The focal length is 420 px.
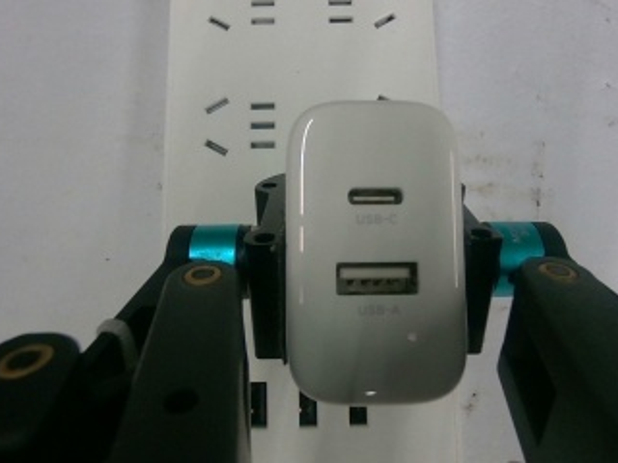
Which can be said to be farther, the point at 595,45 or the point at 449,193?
the point at 595,45

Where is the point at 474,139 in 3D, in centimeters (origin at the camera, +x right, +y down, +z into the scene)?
(6.3, -3.5, 15.9)

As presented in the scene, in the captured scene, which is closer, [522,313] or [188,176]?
[522,313]

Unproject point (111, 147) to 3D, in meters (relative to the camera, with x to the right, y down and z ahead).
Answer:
(-0.075, -0.032, 0.161)

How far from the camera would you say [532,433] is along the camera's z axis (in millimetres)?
69

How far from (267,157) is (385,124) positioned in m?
0.053

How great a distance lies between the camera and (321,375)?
8.1 cm

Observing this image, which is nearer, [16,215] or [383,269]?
[383,269]

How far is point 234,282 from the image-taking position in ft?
0.247

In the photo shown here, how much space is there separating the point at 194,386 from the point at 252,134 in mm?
91

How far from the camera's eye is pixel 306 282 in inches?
3.19

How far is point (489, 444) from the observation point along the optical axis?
0.143 m

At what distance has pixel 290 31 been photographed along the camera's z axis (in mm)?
134

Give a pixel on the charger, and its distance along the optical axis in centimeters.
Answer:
[377,251], 8.0 centimeters

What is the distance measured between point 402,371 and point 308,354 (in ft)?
0.060

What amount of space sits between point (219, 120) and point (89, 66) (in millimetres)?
75

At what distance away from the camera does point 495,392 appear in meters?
0.145

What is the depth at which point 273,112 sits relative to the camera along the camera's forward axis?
0.428ft
